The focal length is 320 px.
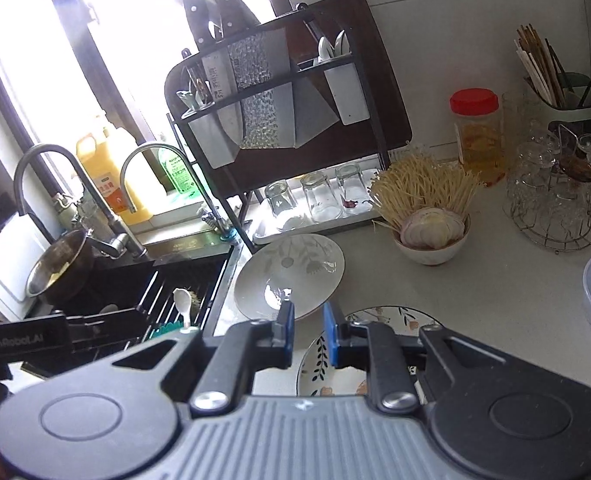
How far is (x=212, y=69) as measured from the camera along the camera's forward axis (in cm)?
40.4

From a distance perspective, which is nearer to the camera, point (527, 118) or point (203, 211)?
point (527, 118)

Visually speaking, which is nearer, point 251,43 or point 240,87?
point 251,43

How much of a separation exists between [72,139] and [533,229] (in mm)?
1141

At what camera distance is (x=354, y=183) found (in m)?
0.575

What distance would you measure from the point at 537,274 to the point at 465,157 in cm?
26.6

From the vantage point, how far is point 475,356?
0.070 meters

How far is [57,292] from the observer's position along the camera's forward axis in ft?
2.382

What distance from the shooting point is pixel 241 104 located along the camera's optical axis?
0.440 metres

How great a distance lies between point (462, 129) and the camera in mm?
490

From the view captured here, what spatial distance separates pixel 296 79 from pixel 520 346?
18.11 inches

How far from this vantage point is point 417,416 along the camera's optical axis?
52 millimetres

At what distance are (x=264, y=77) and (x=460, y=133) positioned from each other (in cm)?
36.0

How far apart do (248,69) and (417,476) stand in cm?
46.9

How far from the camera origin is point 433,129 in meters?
0.574

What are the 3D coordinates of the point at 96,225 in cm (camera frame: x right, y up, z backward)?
(-55.8, 3.5, -76.7)

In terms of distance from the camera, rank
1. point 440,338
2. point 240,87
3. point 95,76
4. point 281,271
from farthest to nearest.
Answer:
1. point 95,76
2. point 281,271
3. point 240,87
4. point 440,338

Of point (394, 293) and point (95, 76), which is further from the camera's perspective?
point (95, 76)

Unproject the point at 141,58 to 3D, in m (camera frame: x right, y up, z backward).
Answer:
(-0.399, 0.461, -0.652)

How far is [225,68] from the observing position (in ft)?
1.323

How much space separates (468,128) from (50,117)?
122.7 cm

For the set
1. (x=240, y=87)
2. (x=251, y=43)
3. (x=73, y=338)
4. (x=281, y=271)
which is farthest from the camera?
(x=281, y=271)

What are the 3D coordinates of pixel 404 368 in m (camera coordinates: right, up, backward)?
(0.025, -0.030, -0.067)
